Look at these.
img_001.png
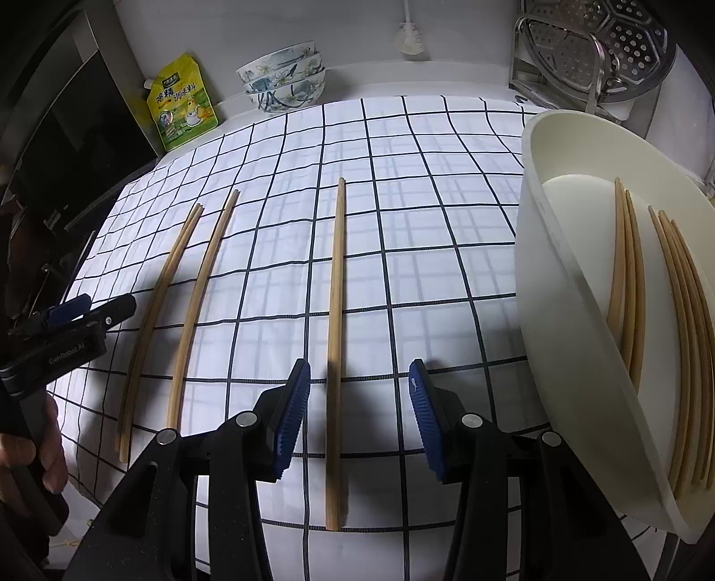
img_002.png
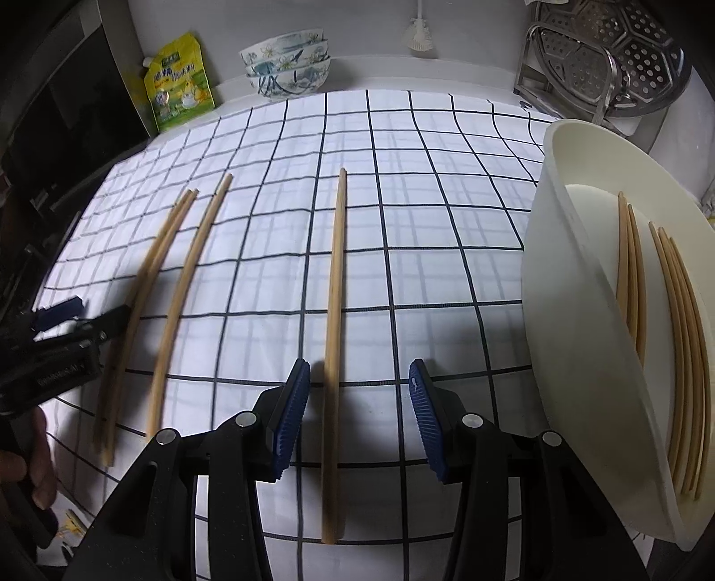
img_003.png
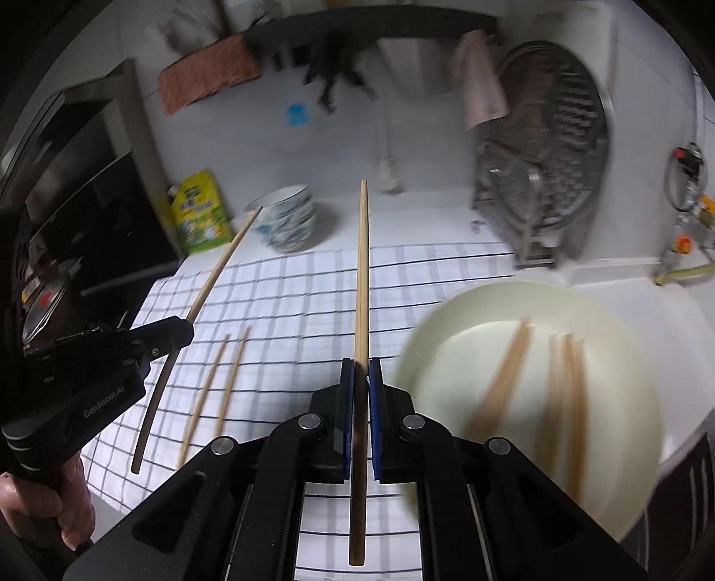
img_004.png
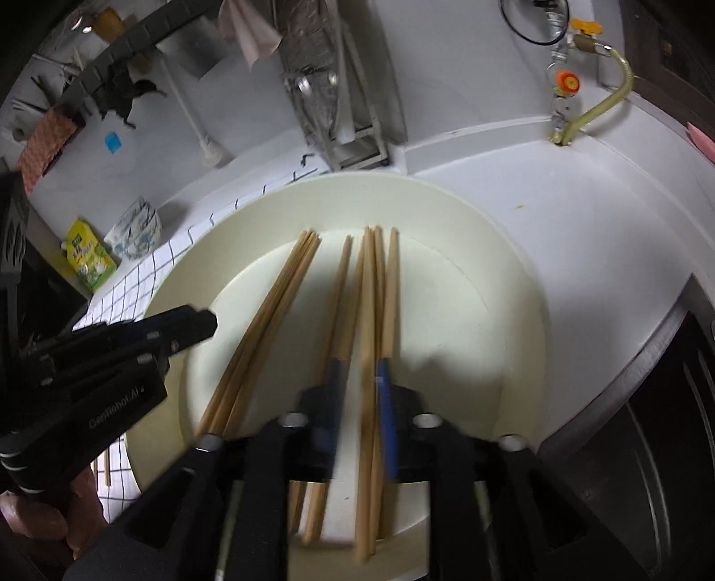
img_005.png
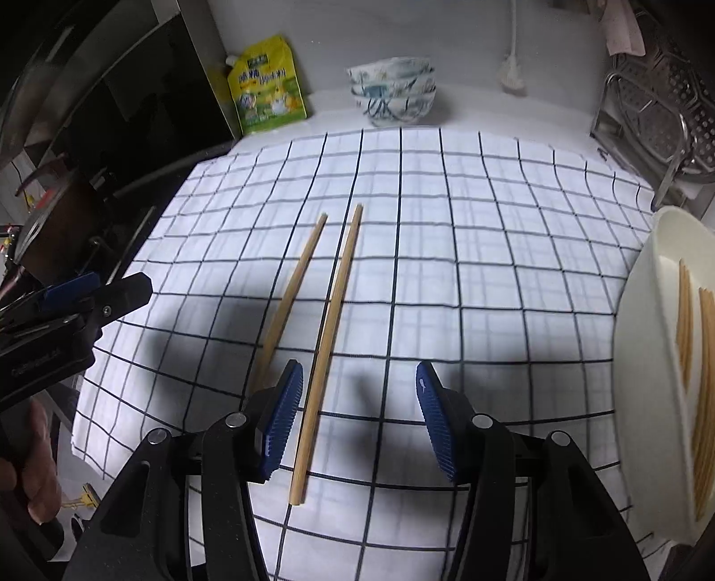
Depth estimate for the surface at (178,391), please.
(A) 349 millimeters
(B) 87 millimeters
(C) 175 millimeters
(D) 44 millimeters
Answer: (C)
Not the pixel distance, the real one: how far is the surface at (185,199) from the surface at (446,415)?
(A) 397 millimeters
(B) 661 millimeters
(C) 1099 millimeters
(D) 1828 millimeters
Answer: (A)
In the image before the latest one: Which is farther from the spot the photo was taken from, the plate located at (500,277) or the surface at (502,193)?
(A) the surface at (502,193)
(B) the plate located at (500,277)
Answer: (A)
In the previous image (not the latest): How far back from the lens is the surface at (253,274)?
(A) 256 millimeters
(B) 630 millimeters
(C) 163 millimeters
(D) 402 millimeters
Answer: (A)
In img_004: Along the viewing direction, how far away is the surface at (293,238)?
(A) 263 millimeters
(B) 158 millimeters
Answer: (A)
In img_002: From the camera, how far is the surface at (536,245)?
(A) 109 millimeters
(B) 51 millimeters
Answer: (A)
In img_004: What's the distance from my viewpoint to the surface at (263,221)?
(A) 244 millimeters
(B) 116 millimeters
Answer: (A)
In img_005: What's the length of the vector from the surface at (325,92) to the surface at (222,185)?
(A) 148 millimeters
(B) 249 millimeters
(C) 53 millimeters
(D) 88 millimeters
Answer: (B)
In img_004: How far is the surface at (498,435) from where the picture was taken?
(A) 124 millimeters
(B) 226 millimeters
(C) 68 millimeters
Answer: (A)
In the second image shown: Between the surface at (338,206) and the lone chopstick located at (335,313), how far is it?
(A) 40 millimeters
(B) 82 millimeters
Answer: (B)
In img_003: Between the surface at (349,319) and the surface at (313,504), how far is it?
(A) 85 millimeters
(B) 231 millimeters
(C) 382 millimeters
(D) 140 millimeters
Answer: (B)
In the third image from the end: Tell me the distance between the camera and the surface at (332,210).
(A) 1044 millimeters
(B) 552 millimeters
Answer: (B)
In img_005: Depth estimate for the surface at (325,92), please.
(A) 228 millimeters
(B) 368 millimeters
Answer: (B)
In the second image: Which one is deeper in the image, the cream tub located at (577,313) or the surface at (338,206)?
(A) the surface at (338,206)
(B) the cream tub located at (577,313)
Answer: (A)
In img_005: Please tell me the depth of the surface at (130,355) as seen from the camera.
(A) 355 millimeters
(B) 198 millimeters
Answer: (B)
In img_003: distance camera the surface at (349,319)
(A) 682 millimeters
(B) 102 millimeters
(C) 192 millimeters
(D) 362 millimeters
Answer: (D)
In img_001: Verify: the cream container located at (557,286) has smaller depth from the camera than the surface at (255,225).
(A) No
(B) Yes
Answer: (B)
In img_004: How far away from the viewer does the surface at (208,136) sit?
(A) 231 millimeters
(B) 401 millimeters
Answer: (B)
